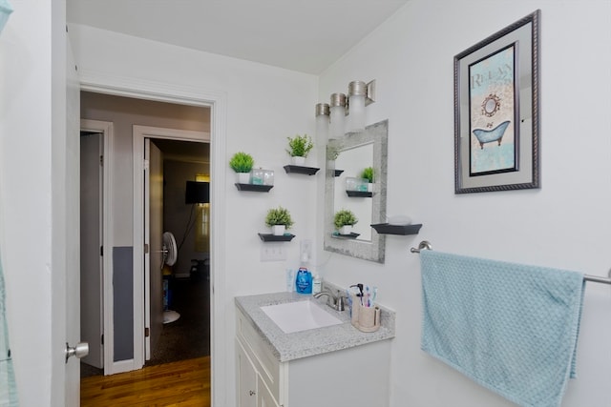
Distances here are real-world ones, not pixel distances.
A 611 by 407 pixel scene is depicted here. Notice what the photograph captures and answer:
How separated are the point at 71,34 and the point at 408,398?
7.82 ft

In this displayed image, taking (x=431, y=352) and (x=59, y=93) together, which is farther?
(x=431, y=352)

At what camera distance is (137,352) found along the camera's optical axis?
2.63 m

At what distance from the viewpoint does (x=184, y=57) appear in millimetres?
1805

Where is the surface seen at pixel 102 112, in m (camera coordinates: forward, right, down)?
(2.53, -1.71, -0.76)

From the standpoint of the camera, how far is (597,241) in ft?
2.49

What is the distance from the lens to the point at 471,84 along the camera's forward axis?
1.07 metres

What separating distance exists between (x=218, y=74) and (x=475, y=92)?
147 centimetres

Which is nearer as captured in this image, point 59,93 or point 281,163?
point 59,93

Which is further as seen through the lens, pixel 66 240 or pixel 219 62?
pixel 219 62

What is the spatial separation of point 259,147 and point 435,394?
1.59 metres

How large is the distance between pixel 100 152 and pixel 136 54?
1247mm

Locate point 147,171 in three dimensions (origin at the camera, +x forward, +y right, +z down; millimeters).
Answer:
(2730, -1432, -294)

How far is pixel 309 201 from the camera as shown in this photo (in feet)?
6.95

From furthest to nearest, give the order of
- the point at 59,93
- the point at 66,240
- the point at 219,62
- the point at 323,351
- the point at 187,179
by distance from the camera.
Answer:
the point at 187,179 > the point at 219,62 > the point at 323,351 > the point at 66,240 > the point at 59,93

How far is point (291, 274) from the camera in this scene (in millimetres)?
2027

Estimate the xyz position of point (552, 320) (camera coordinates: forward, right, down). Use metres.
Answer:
(0.78, 0.64, 0.30)

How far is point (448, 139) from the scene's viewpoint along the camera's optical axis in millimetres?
1163

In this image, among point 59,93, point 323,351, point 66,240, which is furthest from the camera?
point 323,351

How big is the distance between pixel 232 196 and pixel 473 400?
5.02 feet

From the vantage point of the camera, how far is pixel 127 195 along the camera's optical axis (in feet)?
8.60

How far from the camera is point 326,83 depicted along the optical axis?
2059 mm

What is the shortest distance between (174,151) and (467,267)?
15.8 feet
